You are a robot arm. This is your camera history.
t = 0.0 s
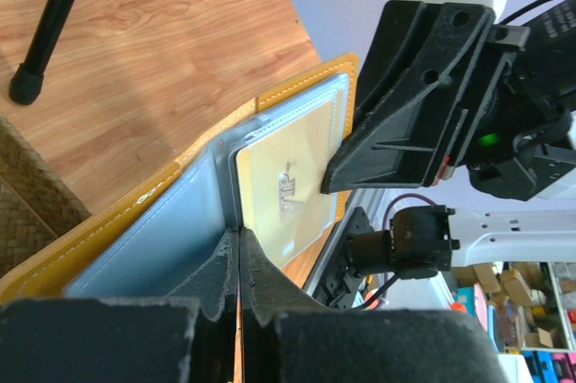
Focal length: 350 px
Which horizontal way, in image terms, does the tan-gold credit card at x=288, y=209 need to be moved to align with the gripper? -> left
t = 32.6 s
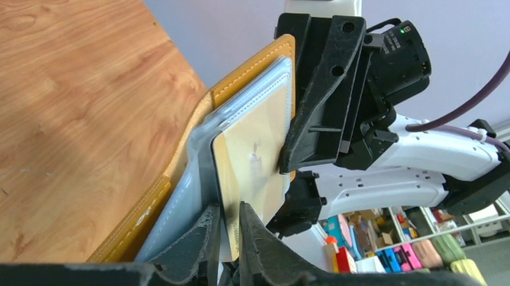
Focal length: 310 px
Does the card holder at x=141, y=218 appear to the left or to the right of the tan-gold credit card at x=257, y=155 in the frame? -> left
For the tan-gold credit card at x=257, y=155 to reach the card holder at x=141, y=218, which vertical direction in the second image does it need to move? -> down
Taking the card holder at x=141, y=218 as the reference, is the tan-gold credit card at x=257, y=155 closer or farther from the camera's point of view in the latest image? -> farther
